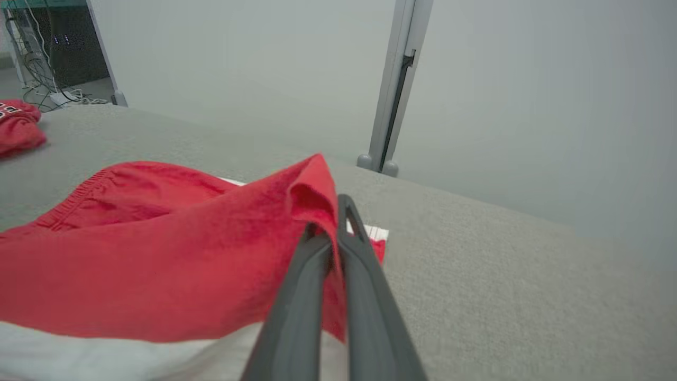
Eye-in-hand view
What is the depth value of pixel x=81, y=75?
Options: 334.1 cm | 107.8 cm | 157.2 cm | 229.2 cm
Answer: 157.2 cm
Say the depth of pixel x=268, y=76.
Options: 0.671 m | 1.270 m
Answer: 0.671 m
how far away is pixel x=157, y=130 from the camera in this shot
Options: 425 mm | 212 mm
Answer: 425 mm
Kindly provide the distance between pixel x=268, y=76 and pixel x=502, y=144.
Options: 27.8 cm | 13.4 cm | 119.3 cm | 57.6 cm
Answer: 57.6 cm
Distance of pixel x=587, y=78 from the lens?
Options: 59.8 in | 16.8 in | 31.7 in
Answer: 16.8 in
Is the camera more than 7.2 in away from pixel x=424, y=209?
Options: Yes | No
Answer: Yes
